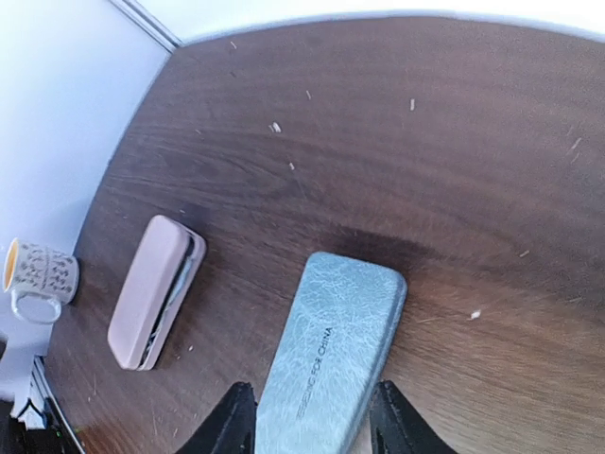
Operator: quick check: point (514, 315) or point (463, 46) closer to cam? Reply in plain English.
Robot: Measured from the camera, the closer of point (514, 315) and point (463, 46) is point (514, 315).
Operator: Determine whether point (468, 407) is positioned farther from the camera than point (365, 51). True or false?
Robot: False
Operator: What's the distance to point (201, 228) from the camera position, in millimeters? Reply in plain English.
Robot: Point (201, 228) is at a depth of 325 mm.
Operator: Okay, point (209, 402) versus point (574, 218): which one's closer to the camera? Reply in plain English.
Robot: Between point (209, 402) and point (574, 218), the one closer to the camera is point (574, 218).
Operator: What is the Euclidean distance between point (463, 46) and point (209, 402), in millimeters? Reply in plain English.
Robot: Taking depth into account, point (463, 46) and point (209, 402) are 415 mm apart.
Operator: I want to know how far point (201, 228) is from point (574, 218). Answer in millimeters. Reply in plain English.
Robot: The distance from point (201, 228) to point (574, 218) is 337 mm.
